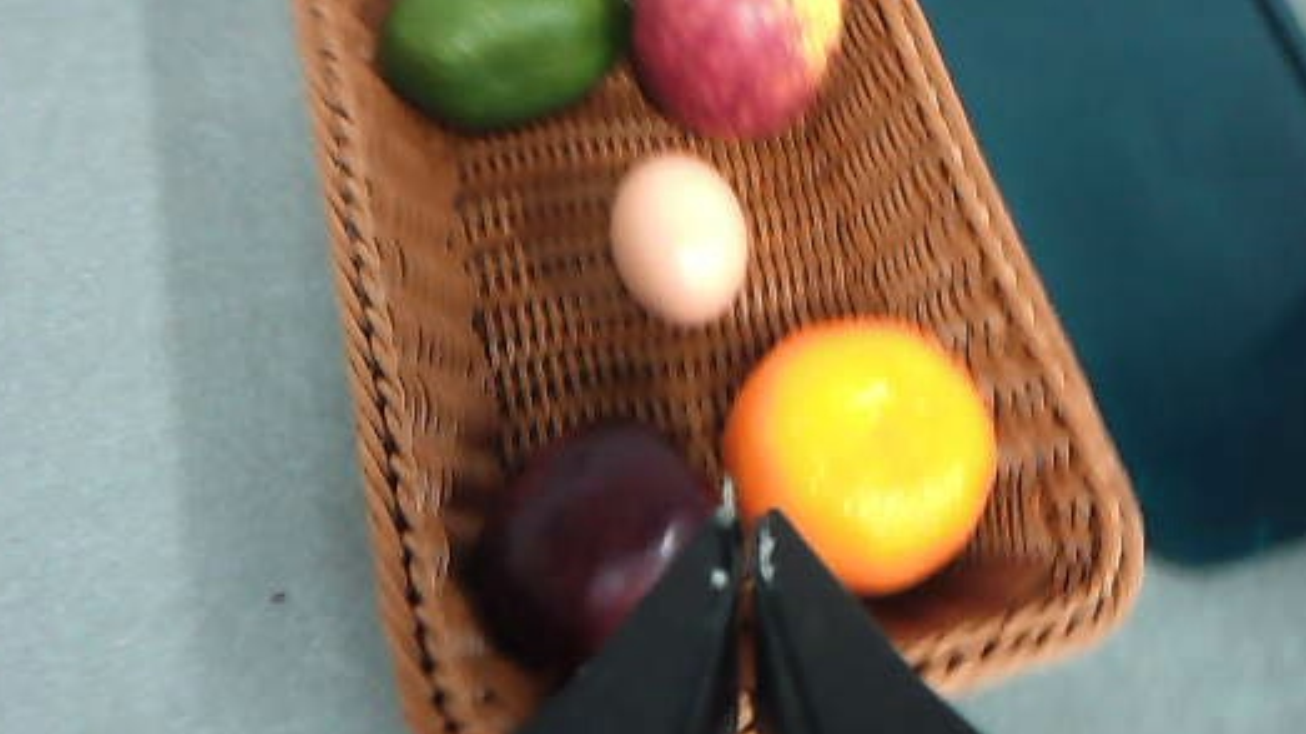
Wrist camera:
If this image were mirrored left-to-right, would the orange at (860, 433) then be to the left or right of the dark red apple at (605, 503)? left
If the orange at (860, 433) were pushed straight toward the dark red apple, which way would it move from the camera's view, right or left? left
